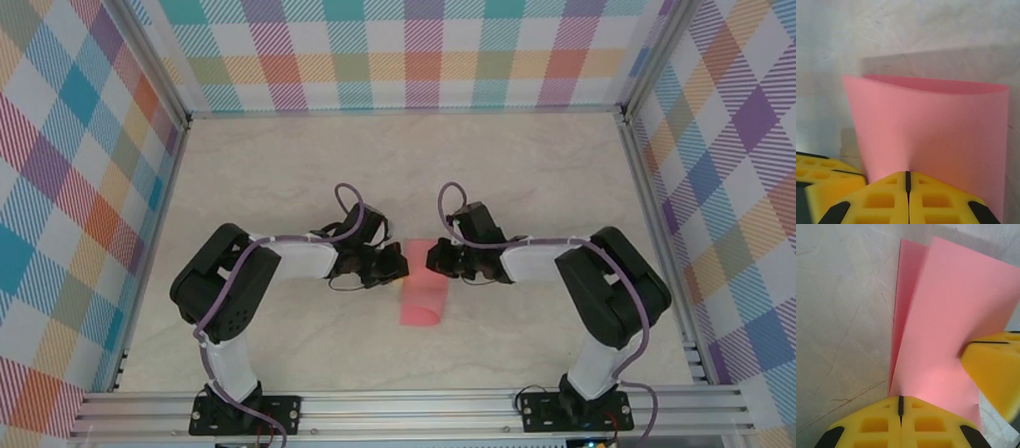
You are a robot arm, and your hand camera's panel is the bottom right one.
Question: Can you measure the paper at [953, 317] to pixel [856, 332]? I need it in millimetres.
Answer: about 59 millimetres

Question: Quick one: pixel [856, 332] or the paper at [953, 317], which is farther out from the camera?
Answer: the paper at [953, 317]

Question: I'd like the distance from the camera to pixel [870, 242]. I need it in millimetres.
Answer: about 61 millimetres

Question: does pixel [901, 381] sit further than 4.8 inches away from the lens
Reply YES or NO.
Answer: NO

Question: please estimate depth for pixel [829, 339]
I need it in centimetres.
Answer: about 6.1 centimetres

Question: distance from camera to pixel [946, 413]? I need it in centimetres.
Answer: about 7.1 centimetres

